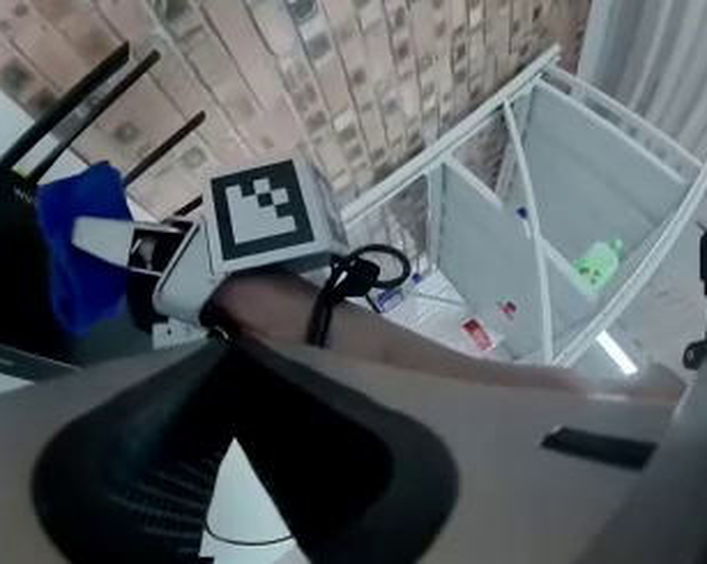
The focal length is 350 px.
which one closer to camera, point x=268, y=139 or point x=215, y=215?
point x=215, y=215

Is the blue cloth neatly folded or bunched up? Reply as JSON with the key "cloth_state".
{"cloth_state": "bunched up"}

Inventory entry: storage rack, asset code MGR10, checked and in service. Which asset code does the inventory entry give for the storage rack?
The storage rack's asset code is MGR10.

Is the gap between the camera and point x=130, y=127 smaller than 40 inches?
yes

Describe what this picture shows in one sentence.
A device carrying a black-and-white square marker is by a blue cloth and a black object with antennas, with a white-framed shelf unit and a brick-patterned surface behind.

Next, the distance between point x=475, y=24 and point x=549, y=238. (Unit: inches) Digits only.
44.8

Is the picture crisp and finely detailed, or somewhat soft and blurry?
Somewhat soft and blurry

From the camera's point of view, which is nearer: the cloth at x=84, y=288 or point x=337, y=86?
cloth at x=84, y=288

